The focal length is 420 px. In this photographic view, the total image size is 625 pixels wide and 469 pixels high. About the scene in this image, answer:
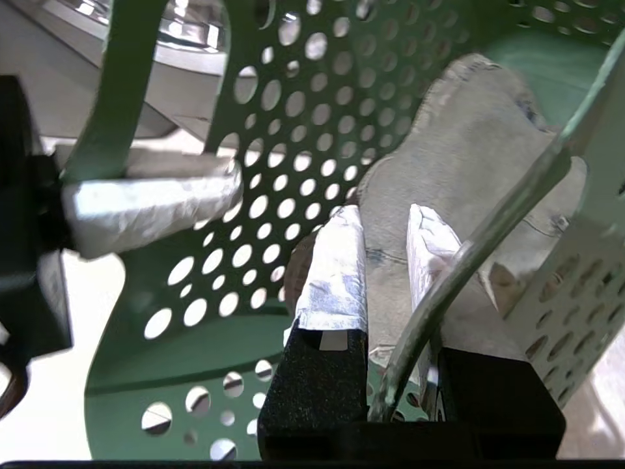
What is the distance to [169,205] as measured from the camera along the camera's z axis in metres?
0.191

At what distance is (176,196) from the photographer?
7.52 inches

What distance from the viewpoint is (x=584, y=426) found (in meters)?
0.586

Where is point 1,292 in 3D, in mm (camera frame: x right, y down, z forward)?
(-103, 19, 148)

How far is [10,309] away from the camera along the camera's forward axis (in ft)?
0.502

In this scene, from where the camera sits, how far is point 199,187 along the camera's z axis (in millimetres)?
197

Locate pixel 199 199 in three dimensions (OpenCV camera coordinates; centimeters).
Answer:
(-5.1, -1.6, 19.8)

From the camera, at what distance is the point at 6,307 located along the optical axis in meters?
0.152

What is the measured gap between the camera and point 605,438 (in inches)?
22.59

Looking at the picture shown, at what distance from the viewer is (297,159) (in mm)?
238

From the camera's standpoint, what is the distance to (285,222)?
0.823 ft
